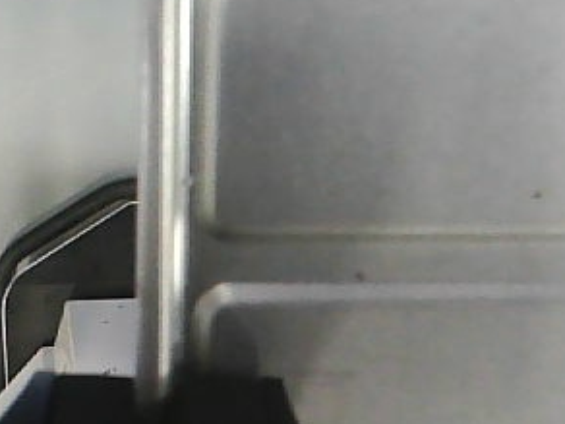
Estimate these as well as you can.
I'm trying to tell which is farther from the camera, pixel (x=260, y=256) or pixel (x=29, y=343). pixel (x=29, y=343)
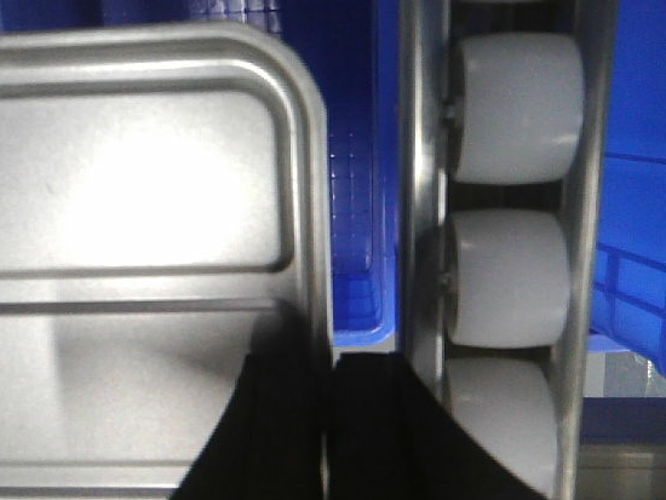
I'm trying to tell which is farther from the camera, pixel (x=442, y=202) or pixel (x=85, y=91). pixel (x=442, y=202)
